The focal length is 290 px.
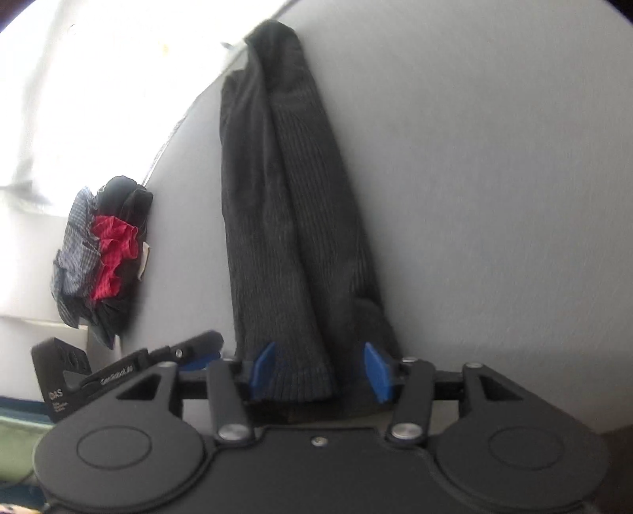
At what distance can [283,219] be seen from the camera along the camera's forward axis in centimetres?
21.2

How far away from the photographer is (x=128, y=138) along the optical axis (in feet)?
2.10

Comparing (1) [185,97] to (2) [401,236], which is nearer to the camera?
(2) [401,236]

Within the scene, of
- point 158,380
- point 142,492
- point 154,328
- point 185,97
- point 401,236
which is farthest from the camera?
point 185,97

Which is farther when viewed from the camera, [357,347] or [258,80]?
[258,80]

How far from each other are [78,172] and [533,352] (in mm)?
1109

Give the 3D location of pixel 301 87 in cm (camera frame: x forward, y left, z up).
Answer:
(27.8, 2.3, 20.7)

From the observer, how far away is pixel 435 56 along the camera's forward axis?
0.617 feet

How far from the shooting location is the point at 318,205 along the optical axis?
218mm

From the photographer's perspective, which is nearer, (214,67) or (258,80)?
(258,80)

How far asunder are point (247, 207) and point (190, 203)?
0.29 metres

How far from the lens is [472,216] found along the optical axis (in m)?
0.16

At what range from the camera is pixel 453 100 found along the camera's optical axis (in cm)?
17.6

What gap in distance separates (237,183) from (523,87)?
0.813 ft

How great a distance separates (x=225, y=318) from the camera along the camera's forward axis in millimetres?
317

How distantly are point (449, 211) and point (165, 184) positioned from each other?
66.1cm

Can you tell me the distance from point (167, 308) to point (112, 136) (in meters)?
0.58

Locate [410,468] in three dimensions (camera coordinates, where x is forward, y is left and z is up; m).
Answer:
(0.046, -0.017, -0.037)

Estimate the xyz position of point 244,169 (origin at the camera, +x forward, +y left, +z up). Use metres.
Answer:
(0.256, 0.073, 0.098)

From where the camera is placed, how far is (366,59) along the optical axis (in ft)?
0.80

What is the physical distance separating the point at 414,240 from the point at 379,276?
0.03 metres

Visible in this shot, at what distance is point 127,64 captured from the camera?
42.6 cm

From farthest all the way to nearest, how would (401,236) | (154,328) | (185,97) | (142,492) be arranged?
1. (185,97)
2. (154,328)
3. (401,236)
4. (142,492)
